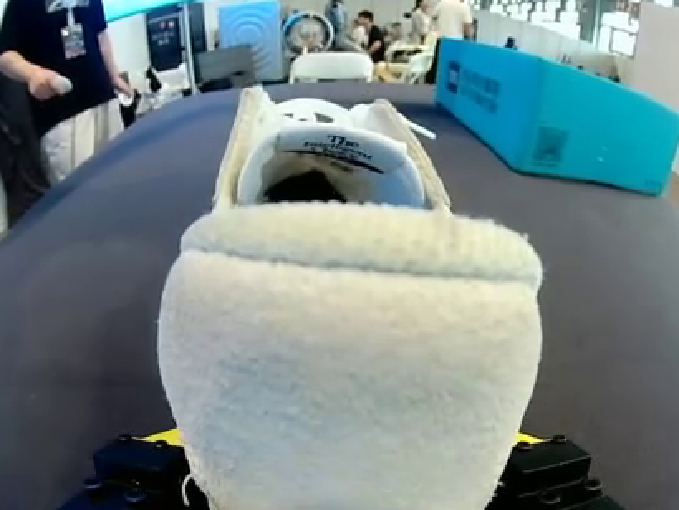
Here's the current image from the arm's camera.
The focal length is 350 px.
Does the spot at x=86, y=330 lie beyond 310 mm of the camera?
no
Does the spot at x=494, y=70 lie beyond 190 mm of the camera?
yes
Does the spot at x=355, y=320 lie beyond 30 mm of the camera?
yes
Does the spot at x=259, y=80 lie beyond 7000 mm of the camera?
no
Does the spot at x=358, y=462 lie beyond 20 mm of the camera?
yes
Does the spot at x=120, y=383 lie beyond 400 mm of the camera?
no
